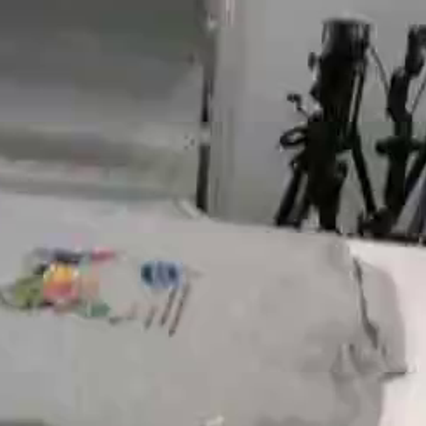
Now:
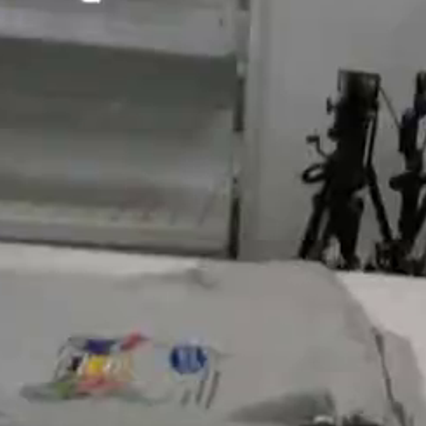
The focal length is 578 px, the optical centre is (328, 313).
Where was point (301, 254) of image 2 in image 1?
[277, 221]
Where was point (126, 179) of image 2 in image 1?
[86, 136]
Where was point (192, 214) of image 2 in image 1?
[158, 176]
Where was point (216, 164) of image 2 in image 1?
[185, 125]
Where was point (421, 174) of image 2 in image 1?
[410, 140]
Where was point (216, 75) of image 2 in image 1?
[188, 21]
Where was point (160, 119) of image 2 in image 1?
[126, 69]
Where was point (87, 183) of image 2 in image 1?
[43, 137]
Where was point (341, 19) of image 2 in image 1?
out of view
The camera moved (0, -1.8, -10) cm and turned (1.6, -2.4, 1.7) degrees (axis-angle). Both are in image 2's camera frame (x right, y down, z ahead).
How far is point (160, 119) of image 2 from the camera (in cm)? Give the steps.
Same point in image 1: (126, 69)
Lens distortion: small
Without the rotation = (126, 69) rotated by (-1.6, 2.4, -1.7) degrees = (148, 97)
Shift in y = 97 - 119 = -22 px
Pixels from centre = 97 - 313 = -216 px
Depth = (focal length * move down - pixels from centre * move ahead) / shift = (578 * (-1.8) - (-216) * (-10)) / (-22) = (-1040.4 - 2160) / (-22) = -3200.4 / (-22) = 145.5 cm
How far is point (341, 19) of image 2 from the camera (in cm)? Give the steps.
Same point in image 1: out of view, so can't triangulate
Depth: about 157.8 cm
